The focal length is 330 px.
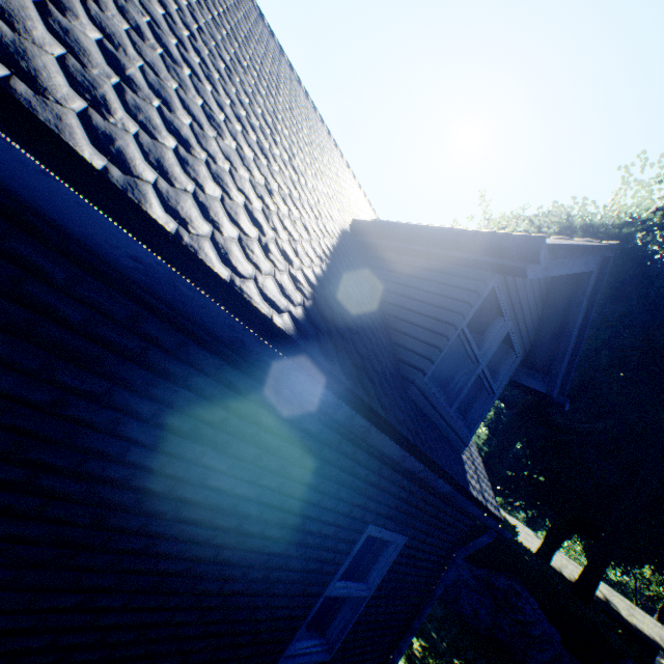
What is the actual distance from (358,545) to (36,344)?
3.28m

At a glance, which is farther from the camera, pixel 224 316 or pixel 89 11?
pixel 89 11

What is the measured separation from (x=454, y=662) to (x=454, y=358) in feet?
28.6

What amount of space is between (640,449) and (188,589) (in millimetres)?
42232

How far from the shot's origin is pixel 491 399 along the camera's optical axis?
4887 mm

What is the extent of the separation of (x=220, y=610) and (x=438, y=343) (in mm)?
2963

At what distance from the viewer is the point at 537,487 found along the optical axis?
123 ft

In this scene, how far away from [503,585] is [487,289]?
579 inches

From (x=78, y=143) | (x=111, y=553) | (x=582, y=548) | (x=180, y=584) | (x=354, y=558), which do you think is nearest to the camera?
(x=78, y=143)

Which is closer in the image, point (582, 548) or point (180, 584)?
point (180, 584)

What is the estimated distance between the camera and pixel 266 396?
2084 mm

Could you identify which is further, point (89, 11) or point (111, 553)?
point (111, 553)

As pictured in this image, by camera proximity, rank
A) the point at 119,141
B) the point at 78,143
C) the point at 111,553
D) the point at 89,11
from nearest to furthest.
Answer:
the point at 78,143, the point at 119,141, the point at 89,11, the point at 111,553

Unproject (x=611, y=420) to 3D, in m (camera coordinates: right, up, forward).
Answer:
(23.75, -7.54, 28.20)

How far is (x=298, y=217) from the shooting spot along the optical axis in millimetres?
2717

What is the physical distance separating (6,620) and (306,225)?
9.56 feet

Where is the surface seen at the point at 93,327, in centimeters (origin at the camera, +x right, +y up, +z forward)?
(-101, 2, 141)

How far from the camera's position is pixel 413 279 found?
168 inches

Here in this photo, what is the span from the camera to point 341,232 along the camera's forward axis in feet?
13.1

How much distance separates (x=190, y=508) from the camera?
2004 millimetres

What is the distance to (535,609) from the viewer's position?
39.9ft

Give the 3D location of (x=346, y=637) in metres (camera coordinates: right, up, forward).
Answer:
(0.17, -3.61, 3.92)

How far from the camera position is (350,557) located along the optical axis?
3.35 metres
